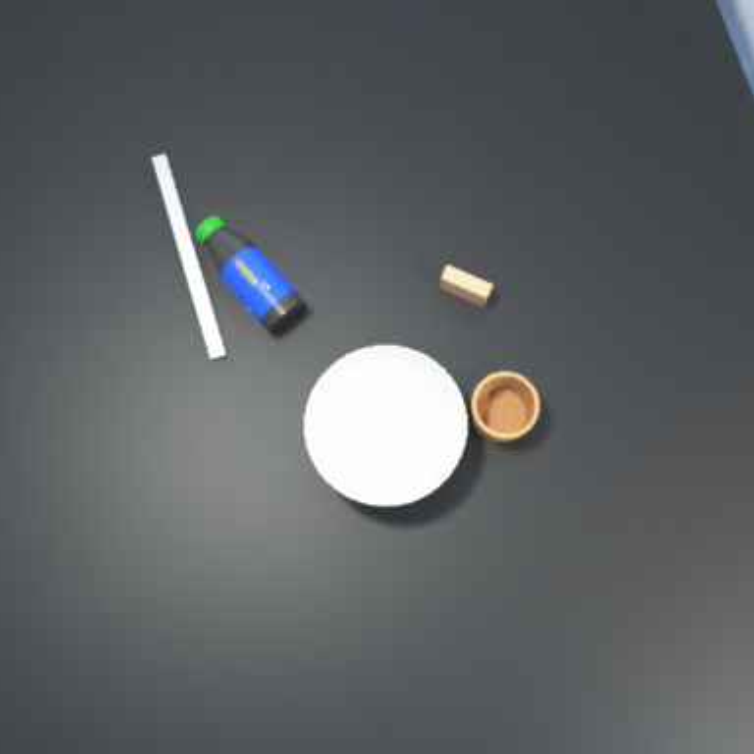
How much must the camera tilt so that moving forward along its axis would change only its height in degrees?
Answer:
13
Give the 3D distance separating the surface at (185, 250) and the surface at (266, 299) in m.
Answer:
0.111
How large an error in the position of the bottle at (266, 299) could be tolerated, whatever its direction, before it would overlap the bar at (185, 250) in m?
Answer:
0.009
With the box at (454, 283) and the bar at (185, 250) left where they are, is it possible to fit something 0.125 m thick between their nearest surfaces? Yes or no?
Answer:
Yes.
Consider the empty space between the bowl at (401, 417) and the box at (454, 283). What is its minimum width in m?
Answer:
0.094
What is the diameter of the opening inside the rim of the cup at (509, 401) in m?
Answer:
0.058
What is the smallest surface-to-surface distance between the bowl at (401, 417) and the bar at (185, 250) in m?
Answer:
0.115
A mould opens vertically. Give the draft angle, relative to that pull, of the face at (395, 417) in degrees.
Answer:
90
